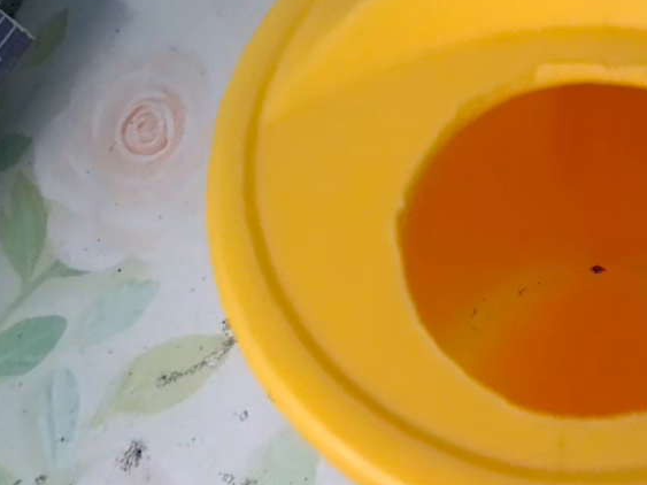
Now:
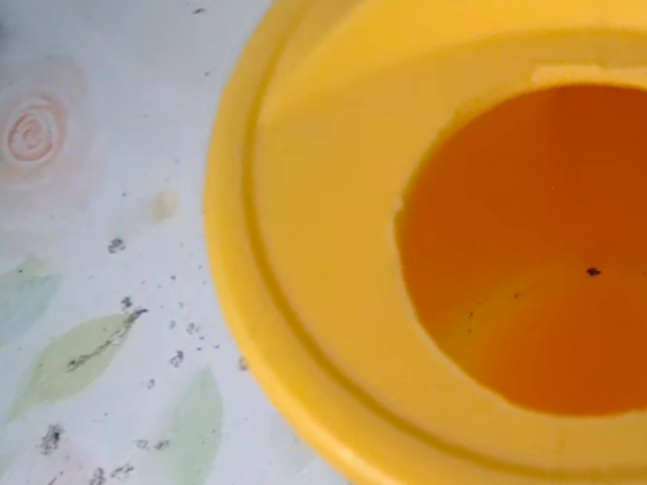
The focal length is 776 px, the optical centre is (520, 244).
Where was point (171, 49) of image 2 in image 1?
hidden
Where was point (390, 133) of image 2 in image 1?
moved
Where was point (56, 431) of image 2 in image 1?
[139, 448]
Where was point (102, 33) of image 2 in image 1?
[231, 33]
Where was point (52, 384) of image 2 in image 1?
[139, 396]
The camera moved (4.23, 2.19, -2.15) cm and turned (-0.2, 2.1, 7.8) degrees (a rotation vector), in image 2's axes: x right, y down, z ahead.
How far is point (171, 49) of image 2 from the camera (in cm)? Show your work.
Match in image 1: hidden, so can't triangulate
Depth by eye ≈ 34.7 cm
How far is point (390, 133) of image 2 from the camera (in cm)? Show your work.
Match in image 1: it moved, so can't triangulate
Depth by eye ≈ 9.0 cm
